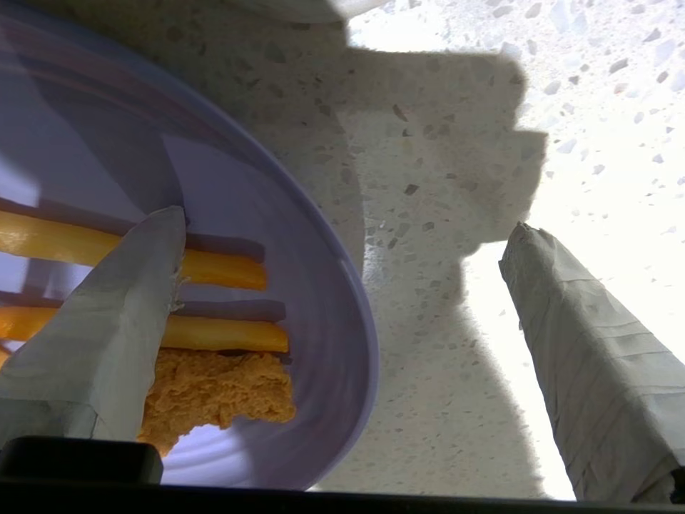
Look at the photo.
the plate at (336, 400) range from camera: 154 mm
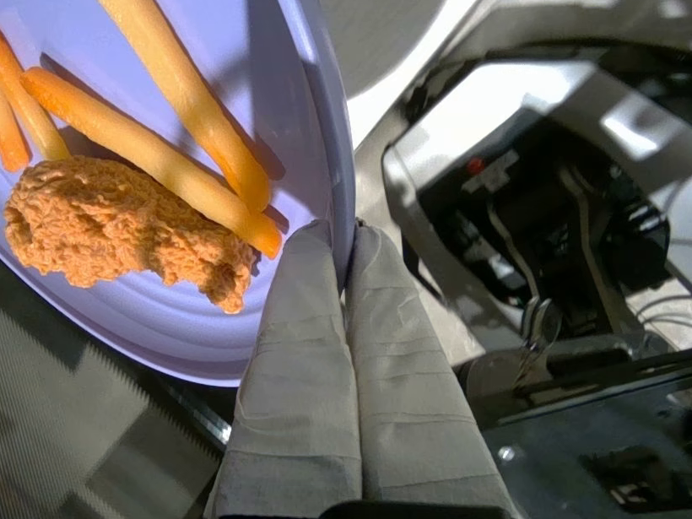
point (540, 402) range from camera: 415 mm
